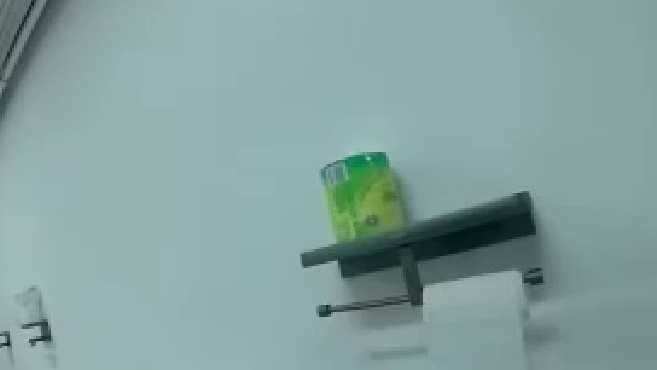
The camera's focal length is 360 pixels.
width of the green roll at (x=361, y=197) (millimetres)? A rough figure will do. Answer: about 93 millimeters
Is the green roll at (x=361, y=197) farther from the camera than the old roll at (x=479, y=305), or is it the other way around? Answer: the green roll
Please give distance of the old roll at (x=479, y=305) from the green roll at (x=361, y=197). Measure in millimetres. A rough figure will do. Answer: about 183 millimeters
